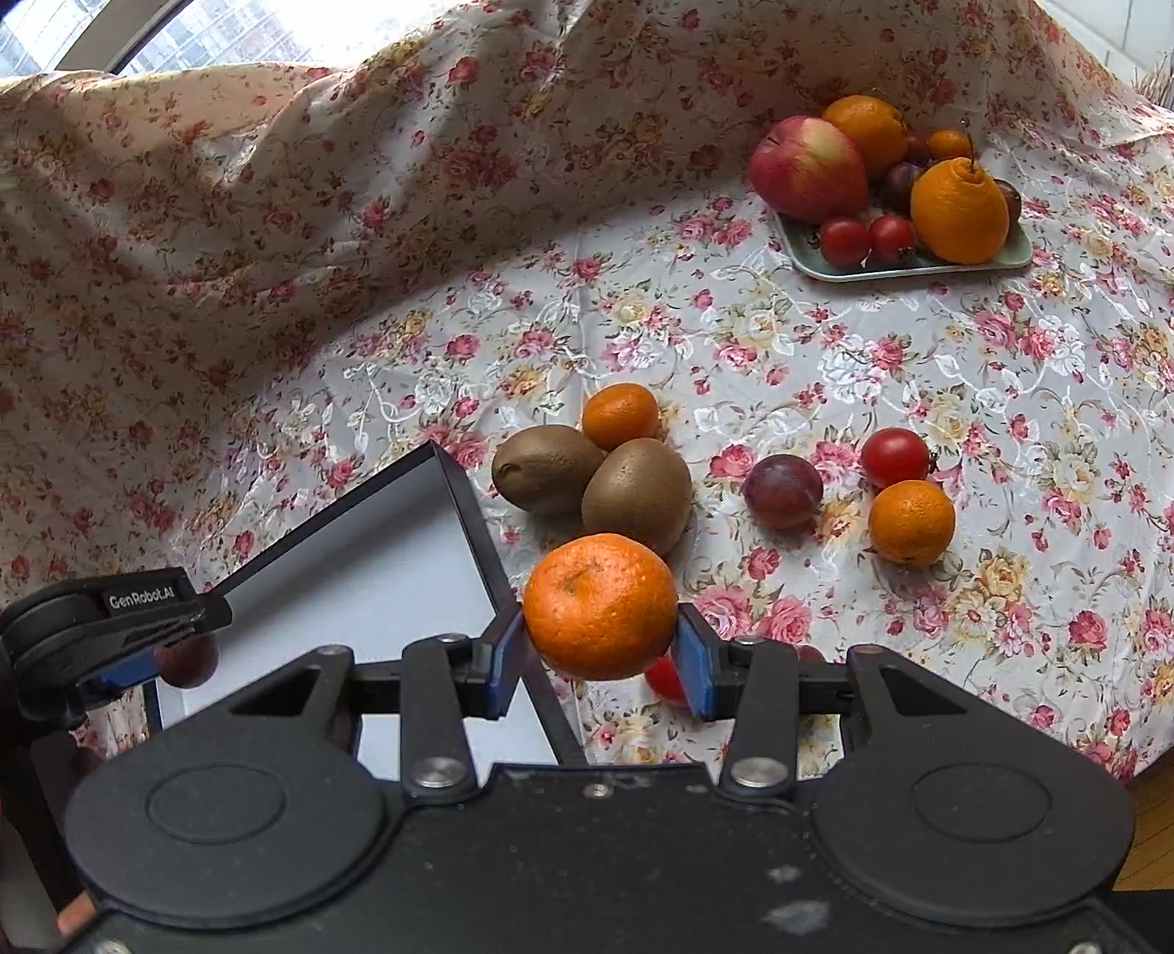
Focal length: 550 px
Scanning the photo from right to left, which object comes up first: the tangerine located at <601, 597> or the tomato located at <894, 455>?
the tomato

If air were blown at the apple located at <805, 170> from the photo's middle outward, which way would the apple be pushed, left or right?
right

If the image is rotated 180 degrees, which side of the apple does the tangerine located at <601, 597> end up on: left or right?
right

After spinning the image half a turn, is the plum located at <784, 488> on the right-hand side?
no

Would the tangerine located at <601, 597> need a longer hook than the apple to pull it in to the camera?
no

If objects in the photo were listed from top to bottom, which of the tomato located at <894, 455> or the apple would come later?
the tomato

